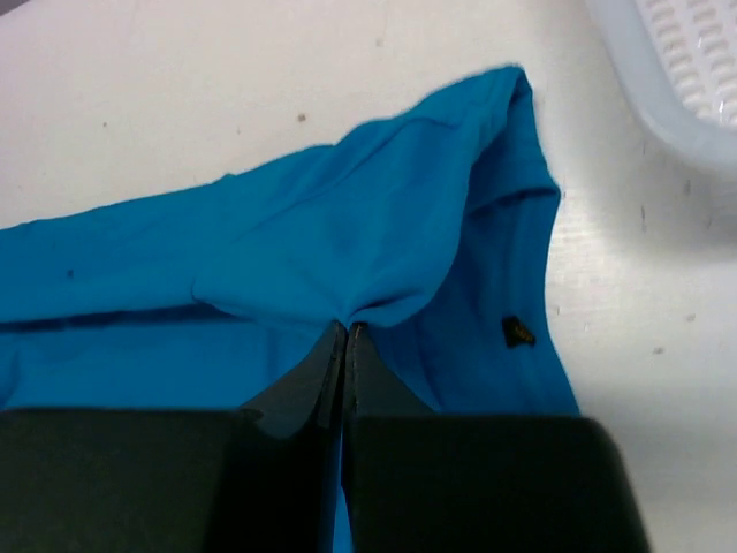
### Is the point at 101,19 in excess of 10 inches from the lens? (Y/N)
Y.

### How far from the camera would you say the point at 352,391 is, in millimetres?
Somewhere near 90 millimetres.

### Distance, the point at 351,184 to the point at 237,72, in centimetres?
My estimate is 15.0 centimetres.

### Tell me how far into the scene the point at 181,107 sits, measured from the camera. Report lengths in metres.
It's roughly 0.370 metres from the lens.

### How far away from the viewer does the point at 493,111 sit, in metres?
That's 0.250 metres.

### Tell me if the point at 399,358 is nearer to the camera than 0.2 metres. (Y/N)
N.

